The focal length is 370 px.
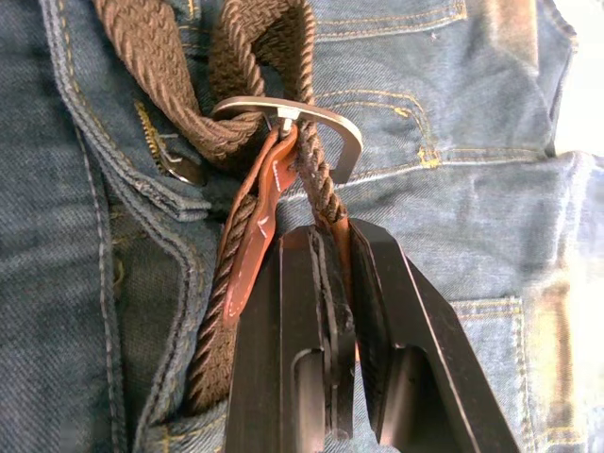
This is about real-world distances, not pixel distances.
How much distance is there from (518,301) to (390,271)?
21.0 cm

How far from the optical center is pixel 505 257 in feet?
0.769

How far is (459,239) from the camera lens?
0.216m

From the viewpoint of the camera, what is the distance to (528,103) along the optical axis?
0.264 m

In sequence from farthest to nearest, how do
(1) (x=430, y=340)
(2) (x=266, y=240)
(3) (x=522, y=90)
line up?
(3) (x=522, y=90) → (2) (x=266, y=240) → (1) (x=430, y=340)

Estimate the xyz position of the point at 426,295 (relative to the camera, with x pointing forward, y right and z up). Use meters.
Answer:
(0.066, 0.022, -0.013)

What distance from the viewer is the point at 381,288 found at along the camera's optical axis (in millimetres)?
65

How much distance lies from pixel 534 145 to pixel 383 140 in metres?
0.142

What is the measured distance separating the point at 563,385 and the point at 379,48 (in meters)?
0.247

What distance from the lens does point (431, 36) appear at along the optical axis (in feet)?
0.764

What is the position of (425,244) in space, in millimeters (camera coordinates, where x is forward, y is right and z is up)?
(199, 67, -11)

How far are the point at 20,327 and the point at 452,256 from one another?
0.197 meters

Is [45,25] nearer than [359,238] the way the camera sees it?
No

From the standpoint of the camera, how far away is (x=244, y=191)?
0.324ft

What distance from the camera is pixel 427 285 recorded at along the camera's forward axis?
6.8cm

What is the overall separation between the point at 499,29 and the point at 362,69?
15.1 centimetres

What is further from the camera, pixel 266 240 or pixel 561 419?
pixel 561 419

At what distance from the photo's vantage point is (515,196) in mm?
245

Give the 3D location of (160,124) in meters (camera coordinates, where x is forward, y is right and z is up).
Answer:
(0.114, -0.043, 0.031)

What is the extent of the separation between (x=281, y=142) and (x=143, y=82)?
4.3 centimetres

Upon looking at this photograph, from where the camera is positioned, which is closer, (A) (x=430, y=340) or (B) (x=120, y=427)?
(A) (x=430, y=340)

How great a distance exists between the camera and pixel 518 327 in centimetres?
23.1

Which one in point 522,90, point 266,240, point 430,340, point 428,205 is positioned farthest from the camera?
point 522,90
